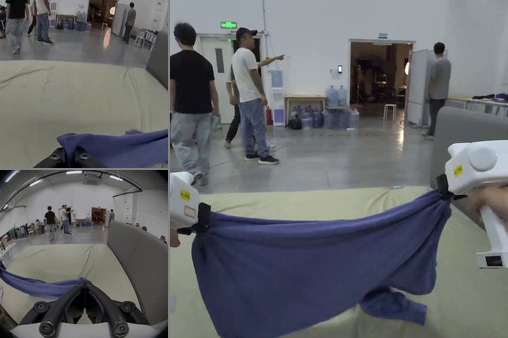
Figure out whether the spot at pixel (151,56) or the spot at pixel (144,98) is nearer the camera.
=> The spot at pixel (144,98) sits closer.
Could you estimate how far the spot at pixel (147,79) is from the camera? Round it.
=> Somewhere near 117 cm.
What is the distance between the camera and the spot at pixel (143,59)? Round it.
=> 375 cm from the camera.
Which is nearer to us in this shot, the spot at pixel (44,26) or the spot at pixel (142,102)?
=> Should be the spot at pixel (142,102).
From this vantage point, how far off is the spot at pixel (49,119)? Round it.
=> It's 59 cm away.
